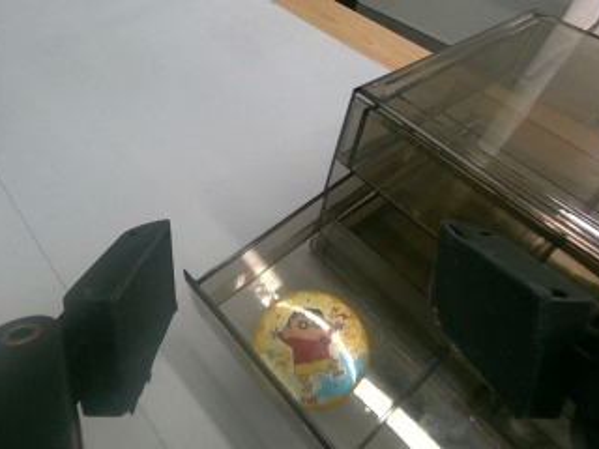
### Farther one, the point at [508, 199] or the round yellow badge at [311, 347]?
The more distant is the round yellow badge at [311, 347].

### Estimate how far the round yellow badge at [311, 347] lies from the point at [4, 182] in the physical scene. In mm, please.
206 millimeters

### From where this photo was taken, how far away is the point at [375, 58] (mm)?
Depth: 392 millimeters.

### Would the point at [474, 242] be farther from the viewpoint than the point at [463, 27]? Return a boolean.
False

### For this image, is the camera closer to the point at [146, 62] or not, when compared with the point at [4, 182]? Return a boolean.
False

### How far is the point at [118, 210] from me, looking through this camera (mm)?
I'd say 226 millimeters.

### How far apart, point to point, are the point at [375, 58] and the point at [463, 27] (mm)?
Roughly 1390 millimeters.

